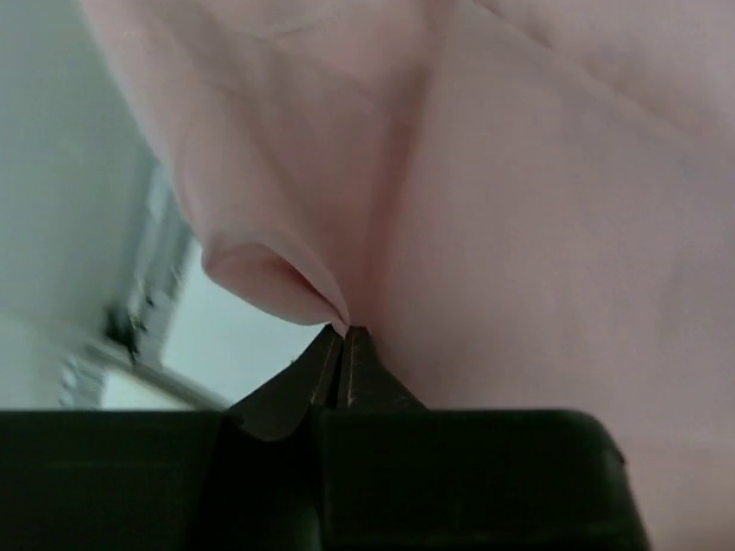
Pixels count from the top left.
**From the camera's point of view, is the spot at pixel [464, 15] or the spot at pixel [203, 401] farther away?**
the spot at pixel [203, 401]

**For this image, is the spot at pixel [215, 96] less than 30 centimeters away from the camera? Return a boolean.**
true

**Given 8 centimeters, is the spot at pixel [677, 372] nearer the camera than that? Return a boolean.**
false

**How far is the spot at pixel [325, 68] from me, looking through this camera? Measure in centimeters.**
17.9 centimeters

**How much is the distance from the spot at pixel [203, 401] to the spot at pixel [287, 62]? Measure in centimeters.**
26.7 centimeters

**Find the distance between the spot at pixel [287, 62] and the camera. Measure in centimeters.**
17.8 centimeters

